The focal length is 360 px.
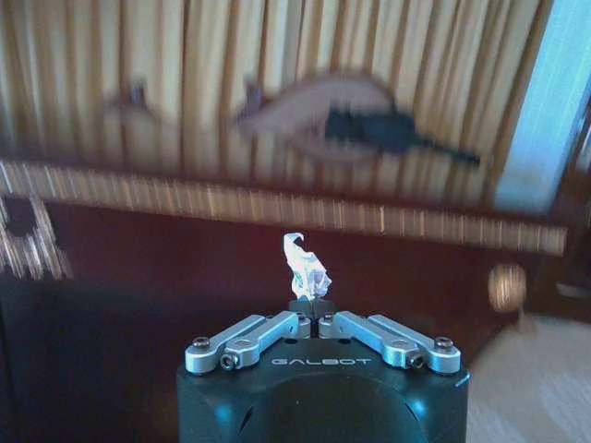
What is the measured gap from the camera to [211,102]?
2.04 m
